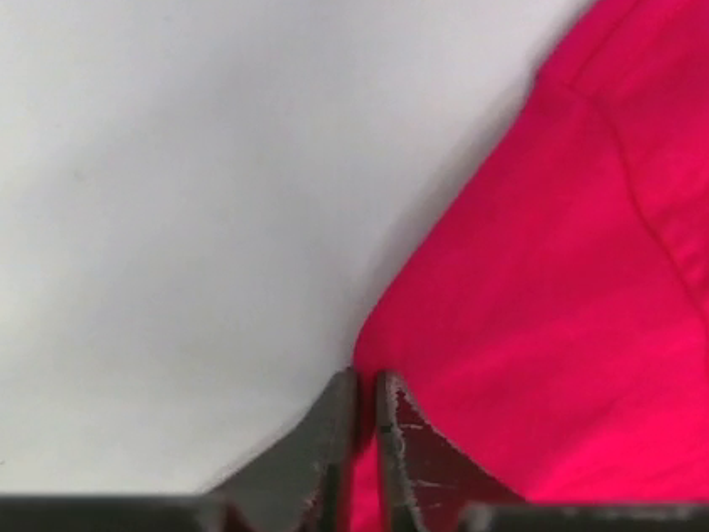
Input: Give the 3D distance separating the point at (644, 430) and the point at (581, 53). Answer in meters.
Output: Roughly 0.100 m
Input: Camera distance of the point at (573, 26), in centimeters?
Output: Roughly 14.6 cm
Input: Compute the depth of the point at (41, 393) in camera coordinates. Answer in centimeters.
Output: Roughly 13.6 cm
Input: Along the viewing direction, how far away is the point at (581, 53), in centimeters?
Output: Roughly 14.5 cm
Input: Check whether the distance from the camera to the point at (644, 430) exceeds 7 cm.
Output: Yes
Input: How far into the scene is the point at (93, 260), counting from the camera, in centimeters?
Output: Roughly 13.3 cm
